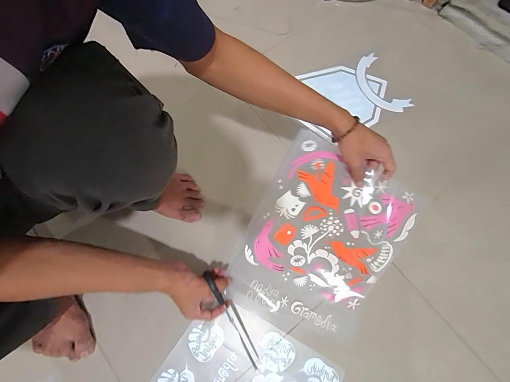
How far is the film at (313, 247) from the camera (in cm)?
53.2
